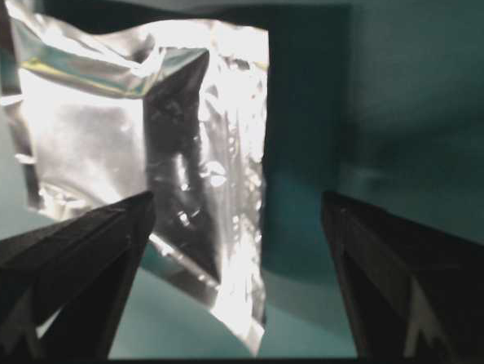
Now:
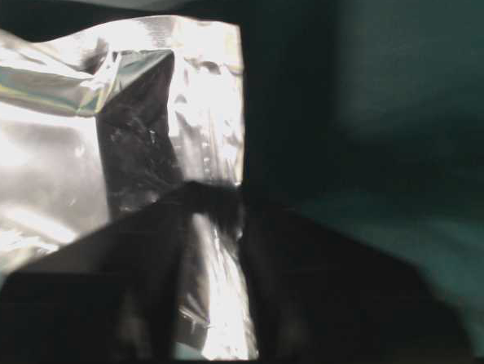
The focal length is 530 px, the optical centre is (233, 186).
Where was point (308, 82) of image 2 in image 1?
[322, 81]
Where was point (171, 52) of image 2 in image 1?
[207, 50]
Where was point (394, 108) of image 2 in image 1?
[393, 105]
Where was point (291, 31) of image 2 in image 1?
[310, 37]
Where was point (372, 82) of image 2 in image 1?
[376, 83]
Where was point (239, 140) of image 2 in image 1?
[261, 125]
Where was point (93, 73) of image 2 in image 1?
[141, 62]
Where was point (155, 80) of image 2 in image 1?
[192, 72]
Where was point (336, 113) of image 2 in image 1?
[345, 108]
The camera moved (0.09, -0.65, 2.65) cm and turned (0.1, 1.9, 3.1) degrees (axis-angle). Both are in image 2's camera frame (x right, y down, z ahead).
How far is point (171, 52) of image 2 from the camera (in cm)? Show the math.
Same point in image 1: (207, 50)
Lens distortion: small
With the camera's turn undone = (207, 50) rotated by (-0.1, -1.9, -3.1) degrees = (182, 53)
Disparity in x = 182 - 171 = 11 px
Pixels from centre = 182 - 233 = -51 px
Depth = (focal length * move right - pixels from centre * move ahead) / disparity = (530 * 0.09 - (-51) * 2.65) / 11 = (47.7 - (-135.15)) / 11 = 182.85 / 11 = 16.6 cm
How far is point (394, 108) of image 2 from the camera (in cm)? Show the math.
Same point in image 1: (393, 105)
Lens distortion: small
With the camera's turn undone = (393, 105) rotated by (-0.1, -1.9, -3.1) degrees = (369, 99)
Disparity in x = 369 - 394 = -25 px
Pixels from centre = 369 - 233 = 136 px
Depth = (focal length * move right - pixels from centre * move ahead) / disparity = (530 * 0.09 - 136 * 2.65) / (-25) = (47.7 - 360.4) / (-25) = -312.7 / (-25) = 12.5 cm
